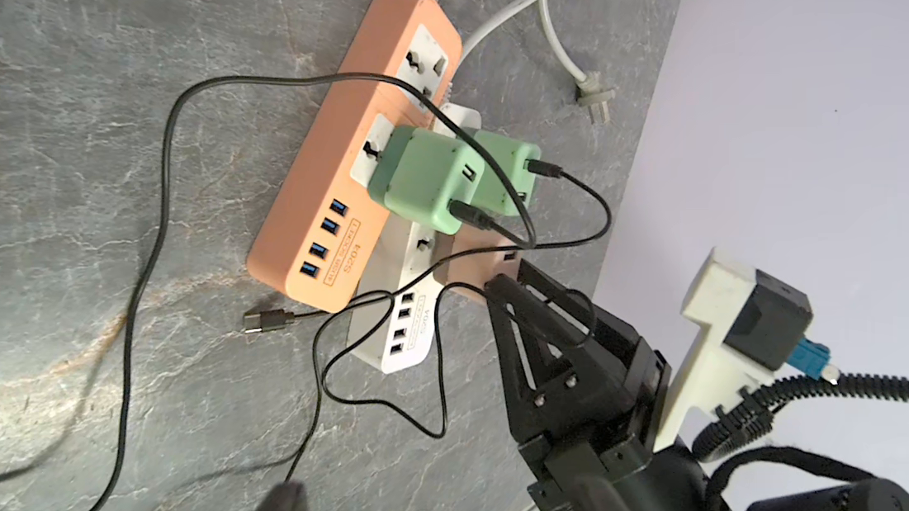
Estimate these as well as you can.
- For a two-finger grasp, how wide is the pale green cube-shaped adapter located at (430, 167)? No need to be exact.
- 5 cm
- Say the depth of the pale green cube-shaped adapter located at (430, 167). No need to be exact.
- 27 cm
